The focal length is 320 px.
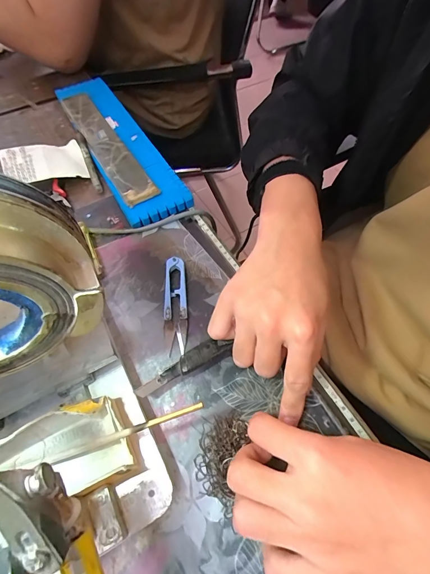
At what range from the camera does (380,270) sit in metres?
0.36

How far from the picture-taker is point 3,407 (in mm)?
232

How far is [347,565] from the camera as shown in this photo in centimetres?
16.5

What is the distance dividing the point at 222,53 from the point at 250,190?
0.58 metres

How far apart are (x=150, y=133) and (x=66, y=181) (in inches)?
15.53

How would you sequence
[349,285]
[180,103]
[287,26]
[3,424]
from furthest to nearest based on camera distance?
[287,26], [180,103], [349,285], [3,424]

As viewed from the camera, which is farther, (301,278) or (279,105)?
(279,105)

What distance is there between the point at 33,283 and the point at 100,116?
41.4 centimetres

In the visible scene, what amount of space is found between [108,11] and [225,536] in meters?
0.66

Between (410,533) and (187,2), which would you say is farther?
(187,2)

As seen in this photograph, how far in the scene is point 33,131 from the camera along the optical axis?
475 millimetres

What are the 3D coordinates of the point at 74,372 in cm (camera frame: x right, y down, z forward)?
(-10.6, 6.5, 24.3)

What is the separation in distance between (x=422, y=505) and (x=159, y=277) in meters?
0.27

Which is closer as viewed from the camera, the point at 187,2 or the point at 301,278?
the point at 301,278

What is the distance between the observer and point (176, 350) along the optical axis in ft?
0.97

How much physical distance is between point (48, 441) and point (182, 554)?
12.2 cm

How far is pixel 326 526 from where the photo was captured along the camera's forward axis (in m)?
0.17

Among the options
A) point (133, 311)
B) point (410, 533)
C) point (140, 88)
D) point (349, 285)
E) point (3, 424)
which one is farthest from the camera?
point (140, 88)

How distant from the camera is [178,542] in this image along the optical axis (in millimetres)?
220

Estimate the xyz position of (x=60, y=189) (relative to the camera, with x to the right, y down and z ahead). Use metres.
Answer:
(-0.190, -0.120, 0.393)

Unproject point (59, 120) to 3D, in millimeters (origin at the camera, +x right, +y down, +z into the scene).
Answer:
(-239, -255, 491)

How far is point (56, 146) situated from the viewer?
43.3 centimetres

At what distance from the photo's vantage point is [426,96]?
249mm
